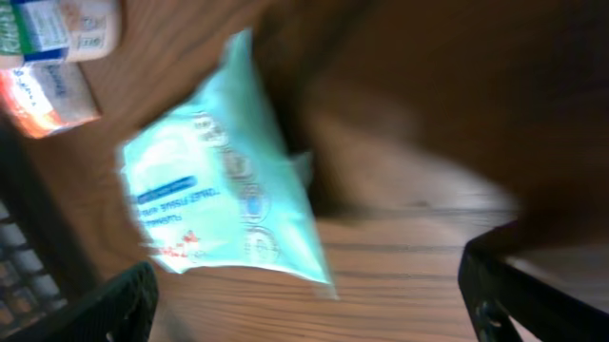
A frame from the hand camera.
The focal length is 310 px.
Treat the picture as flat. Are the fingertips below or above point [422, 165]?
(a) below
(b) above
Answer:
a
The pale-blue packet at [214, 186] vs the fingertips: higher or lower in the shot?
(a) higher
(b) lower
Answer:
a
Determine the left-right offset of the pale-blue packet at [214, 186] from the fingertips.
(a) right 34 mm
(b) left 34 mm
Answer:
b
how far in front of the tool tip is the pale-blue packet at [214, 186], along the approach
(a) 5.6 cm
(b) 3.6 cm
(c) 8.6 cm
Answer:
b
